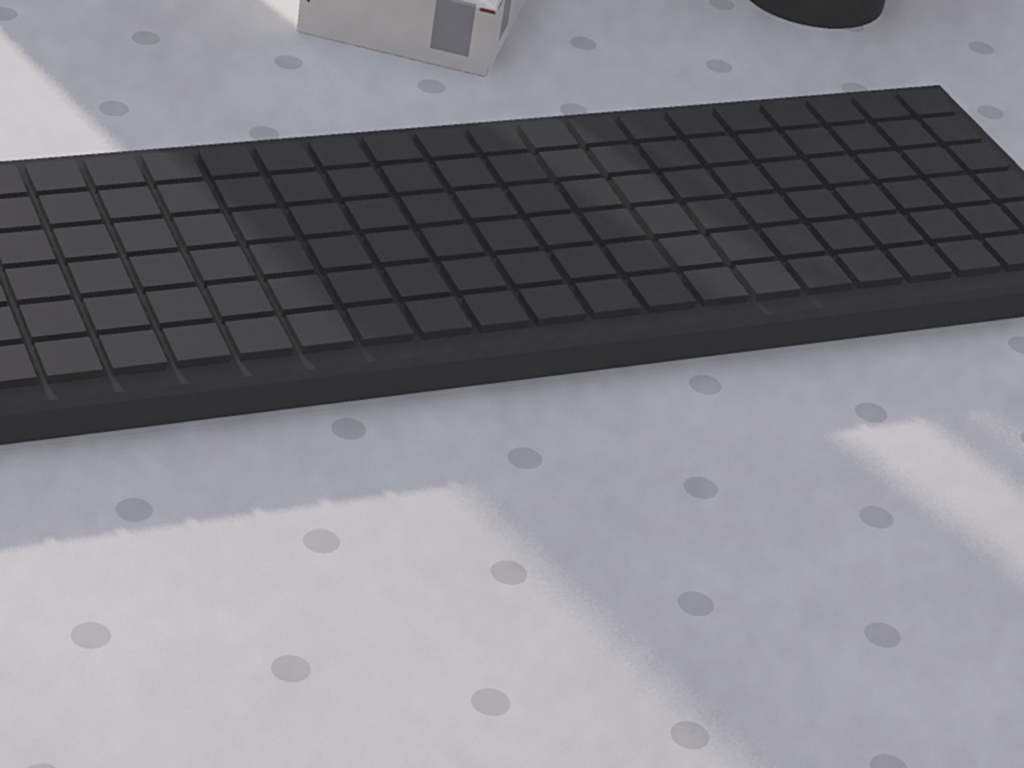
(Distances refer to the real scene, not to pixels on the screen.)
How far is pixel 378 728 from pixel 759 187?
0.939 ft

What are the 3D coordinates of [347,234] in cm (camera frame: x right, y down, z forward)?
(-5.2, -4.7, 77.8)

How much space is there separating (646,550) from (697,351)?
0.10m

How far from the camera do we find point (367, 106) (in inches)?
34.44

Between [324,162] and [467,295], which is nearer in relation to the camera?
[467,295]

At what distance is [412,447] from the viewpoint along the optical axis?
719 millimetres

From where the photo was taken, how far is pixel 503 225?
0.79 metres

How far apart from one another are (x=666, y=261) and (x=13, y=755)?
291 millimetres

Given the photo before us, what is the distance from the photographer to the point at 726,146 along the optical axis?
854 millimetres

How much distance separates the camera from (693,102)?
0.91 meters

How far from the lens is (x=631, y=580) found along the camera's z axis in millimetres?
685

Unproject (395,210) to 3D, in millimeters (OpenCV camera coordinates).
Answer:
(-37, -56, 790)

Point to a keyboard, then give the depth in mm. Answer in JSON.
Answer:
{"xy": [489, 253], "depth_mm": 783}

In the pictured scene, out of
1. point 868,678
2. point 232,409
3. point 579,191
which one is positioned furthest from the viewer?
point 579,191

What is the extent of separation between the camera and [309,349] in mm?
725

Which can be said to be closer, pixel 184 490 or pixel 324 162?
pixel 184 490

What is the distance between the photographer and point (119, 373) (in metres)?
0.70

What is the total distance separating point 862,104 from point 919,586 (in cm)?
24.9
